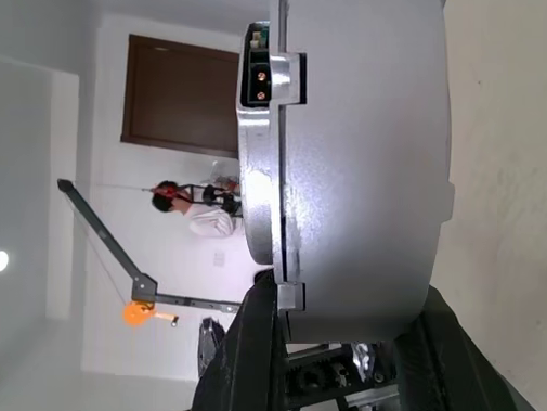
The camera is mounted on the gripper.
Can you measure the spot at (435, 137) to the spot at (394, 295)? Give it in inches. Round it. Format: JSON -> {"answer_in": 1}
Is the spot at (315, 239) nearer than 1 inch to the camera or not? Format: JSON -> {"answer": false}
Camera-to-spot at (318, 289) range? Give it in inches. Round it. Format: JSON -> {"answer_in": 3}
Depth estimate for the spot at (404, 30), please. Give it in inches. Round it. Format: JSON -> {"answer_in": 3}
